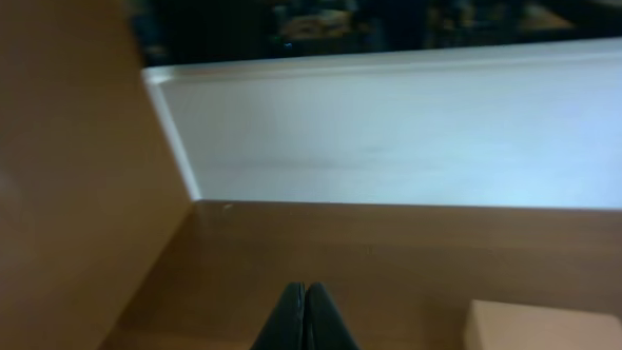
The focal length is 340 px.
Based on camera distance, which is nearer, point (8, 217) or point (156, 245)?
point (8, 217)

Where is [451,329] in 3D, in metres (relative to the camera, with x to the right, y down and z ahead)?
(0.256, 0.281, 0.617)

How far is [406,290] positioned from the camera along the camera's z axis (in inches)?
27.31

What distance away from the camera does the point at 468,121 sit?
2.506 feet

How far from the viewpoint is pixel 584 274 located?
26.94 inches

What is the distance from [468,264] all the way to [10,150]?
0.850 meters

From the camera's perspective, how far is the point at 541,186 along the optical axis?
823mm

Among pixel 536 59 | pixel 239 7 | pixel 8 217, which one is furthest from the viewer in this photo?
pixel 239 7

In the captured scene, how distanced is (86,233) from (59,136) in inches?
7.18

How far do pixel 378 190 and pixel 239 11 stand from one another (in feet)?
1.801

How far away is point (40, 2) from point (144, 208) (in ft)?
1.428

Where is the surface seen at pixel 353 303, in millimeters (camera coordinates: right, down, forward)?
(85, 256, 682)

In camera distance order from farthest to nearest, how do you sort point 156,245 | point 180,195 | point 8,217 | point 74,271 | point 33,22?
point 180,195 > point 156,245 > point 74,271 > point 33,22 > point 8,217

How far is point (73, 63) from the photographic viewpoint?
0.609 meters

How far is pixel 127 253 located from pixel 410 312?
601 mm

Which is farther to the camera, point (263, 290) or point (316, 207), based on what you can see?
point (316, 207)

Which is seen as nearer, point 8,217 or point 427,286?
point 8,217

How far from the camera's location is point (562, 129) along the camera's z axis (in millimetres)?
740

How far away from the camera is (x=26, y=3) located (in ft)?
1.734

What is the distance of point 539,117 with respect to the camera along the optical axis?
0.735 meters

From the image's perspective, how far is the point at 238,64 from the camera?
2.585ft

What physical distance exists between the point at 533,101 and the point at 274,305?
2.258 feet

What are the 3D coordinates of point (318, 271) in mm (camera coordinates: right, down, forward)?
(18, 214, 757)
